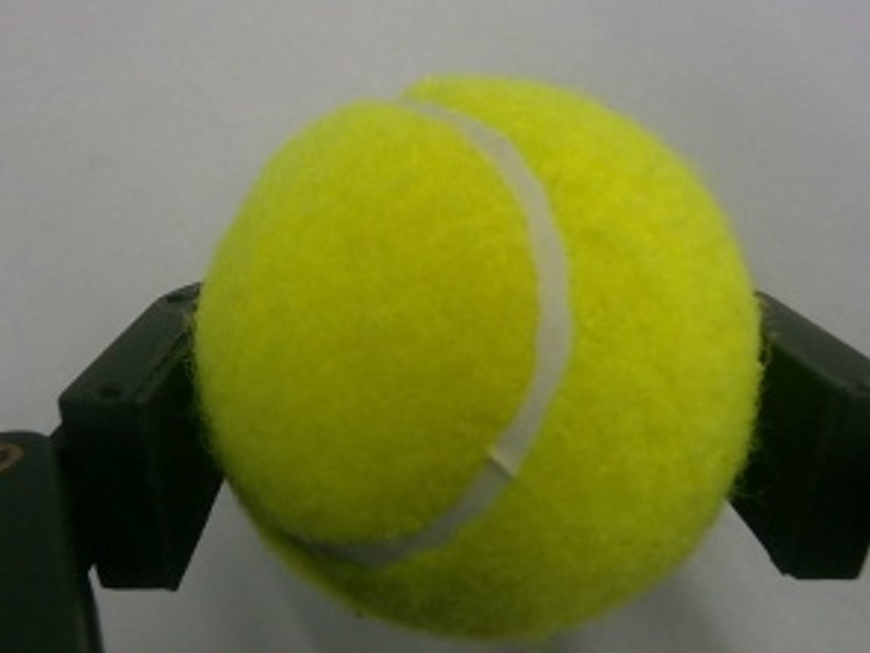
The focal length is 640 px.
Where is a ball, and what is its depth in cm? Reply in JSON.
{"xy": [477, 369], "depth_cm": 6.0}
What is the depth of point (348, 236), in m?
0.07
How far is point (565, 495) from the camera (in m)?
0.06
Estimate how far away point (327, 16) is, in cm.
14.8
